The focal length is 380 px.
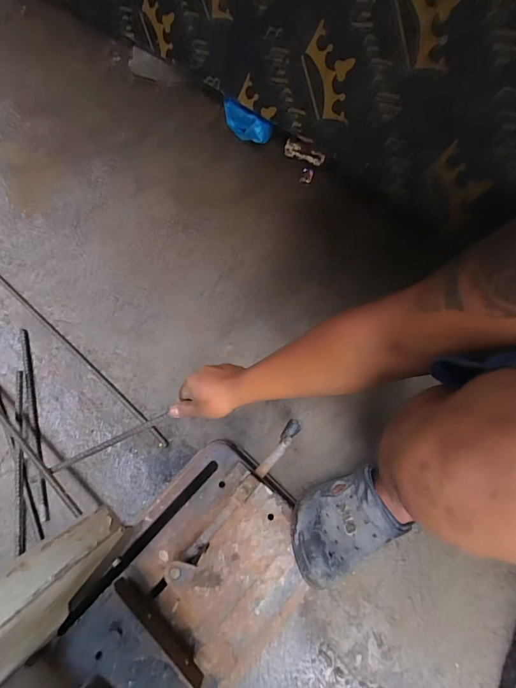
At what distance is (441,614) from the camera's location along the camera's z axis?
23.91 inches

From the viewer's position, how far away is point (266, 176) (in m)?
0.881

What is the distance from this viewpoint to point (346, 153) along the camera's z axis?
75.0 cm

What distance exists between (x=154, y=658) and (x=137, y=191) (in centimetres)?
86.6

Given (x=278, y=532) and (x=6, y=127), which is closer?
(x=278, y=532)

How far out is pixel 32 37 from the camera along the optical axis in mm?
1060

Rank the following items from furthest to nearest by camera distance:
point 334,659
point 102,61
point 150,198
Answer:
point 102,61 > point 150,198 > point 334,659

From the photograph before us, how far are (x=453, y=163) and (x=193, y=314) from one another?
538 mm

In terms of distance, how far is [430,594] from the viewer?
618 mm

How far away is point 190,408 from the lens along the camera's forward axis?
586mm

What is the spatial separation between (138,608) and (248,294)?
554 millimetres

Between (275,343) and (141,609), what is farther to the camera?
(275,343)

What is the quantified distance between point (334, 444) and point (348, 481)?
90 millimetres

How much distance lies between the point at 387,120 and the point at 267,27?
0.298 meters

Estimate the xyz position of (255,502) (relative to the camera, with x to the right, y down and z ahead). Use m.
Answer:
(-0.004, 0.245, 0.591)

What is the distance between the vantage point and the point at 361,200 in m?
0.754

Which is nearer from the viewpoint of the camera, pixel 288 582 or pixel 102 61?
pixel 288 582

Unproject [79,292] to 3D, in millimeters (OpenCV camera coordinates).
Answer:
(-368, -106, 786)

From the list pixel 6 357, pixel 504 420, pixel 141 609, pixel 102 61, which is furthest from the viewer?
pixel 102 61

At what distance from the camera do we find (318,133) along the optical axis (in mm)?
761

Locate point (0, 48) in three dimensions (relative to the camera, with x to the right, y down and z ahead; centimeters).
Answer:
(-71.2, -81.8, 105.9)

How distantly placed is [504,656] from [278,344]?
2.010 feet

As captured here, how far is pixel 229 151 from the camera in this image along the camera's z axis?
34.82 inches
